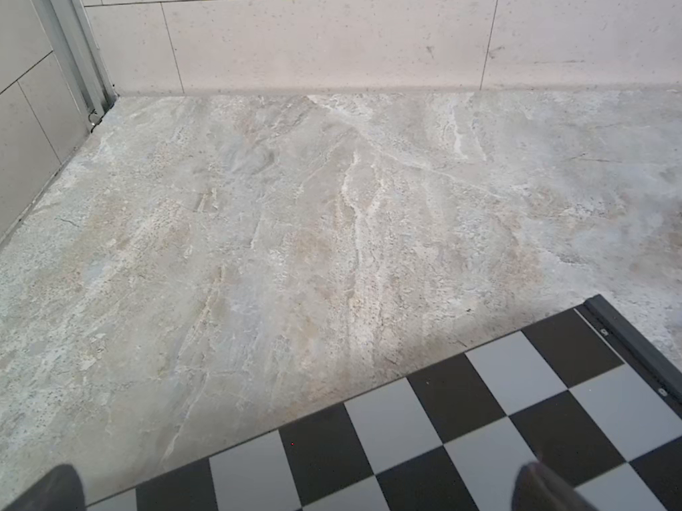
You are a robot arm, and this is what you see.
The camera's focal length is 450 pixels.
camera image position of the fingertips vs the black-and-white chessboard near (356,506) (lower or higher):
higher
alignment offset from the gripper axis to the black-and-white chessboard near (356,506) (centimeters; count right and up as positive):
1.6, -6.0
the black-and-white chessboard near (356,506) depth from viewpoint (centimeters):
14.8
